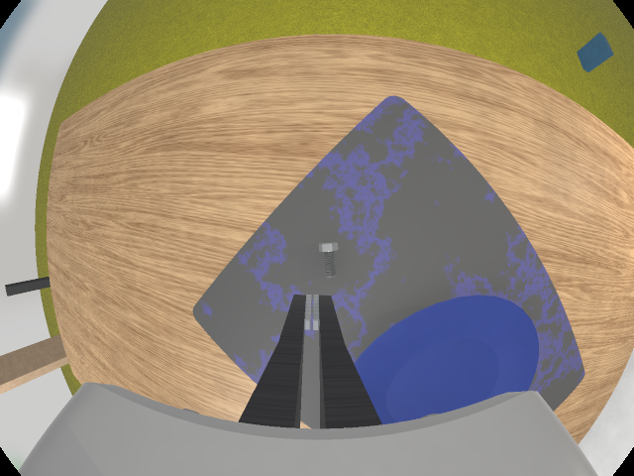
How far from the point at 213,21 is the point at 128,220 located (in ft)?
4.81

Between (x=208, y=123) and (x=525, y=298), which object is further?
(x=208, y=123)

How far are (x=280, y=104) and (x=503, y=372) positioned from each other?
1.346 feet

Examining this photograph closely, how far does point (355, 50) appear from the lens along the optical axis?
209mm

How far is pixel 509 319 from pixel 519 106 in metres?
0.25

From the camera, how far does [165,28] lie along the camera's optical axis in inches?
38.51

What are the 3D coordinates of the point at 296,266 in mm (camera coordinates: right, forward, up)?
(-20, 234, -28)

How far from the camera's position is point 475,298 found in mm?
184

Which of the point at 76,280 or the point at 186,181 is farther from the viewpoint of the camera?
the point at 76,280

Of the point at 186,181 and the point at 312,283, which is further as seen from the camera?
the point at 186,181

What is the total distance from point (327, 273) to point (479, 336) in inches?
7.18

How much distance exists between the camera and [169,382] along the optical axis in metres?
0.29

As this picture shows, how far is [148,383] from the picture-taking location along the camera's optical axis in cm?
30.9

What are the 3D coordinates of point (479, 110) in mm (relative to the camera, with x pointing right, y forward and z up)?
(178, 189, 139)

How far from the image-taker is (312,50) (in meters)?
0.22

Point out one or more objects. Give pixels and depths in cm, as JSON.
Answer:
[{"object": "bolt", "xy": [329, 257], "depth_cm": 21.6}, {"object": "plate", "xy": [450, 358], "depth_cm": 20.5}]

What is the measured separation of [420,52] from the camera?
195 mm

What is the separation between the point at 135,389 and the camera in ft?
1.07
